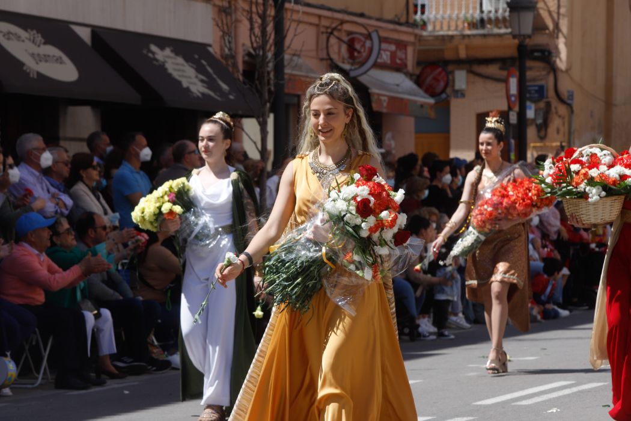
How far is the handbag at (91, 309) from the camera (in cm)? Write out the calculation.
Opposite edges: (81, 300), (98, 317)
Physical size ≈ 21.7 cm
Size in pixels = sqrt((98 - 81)^2 + (317 - 300)^2) = 24 px
Focal length ≈ 1290 px
Distance from the camera = focal length * physical size / size in pixels = 1290 * 21.7 / 24 = 1166.4 cm
